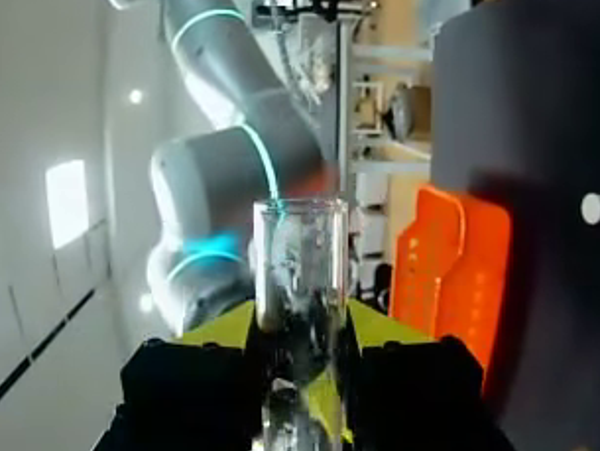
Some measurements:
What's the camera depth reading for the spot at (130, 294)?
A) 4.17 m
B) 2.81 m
A)
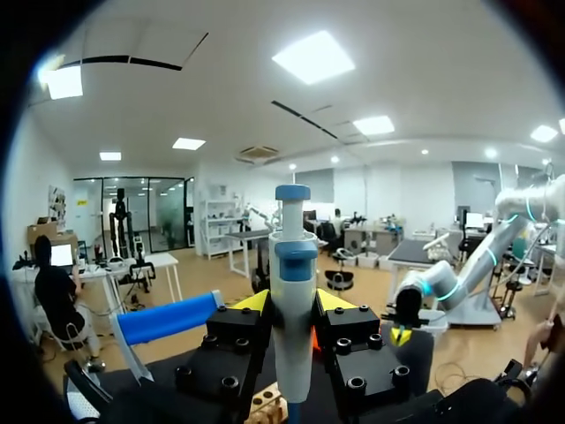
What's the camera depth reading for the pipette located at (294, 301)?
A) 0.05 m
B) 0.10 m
B)
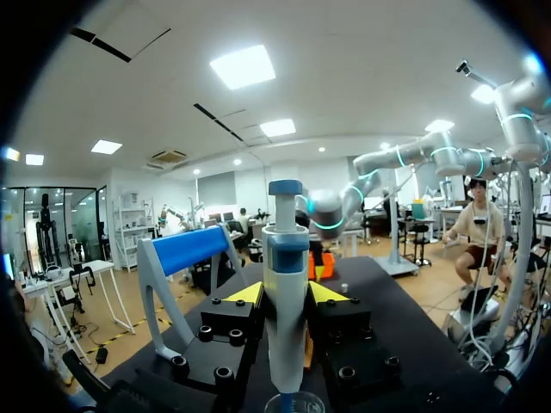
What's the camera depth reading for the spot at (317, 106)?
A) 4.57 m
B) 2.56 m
B)
